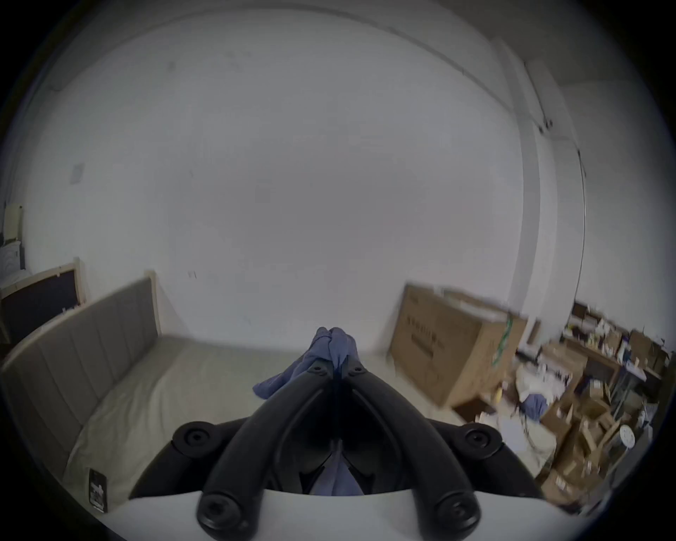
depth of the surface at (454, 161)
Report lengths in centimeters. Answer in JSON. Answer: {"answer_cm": 111.6}
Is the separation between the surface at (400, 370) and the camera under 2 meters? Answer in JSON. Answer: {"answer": true}
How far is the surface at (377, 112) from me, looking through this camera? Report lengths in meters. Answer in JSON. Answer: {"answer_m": 0.936}
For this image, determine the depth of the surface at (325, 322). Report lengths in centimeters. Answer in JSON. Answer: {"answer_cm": 113.9}
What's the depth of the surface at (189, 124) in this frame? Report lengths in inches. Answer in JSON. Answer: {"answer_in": 26.9}
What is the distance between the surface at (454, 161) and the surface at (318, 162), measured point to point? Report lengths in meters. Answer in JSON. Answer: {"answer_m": 0.954}
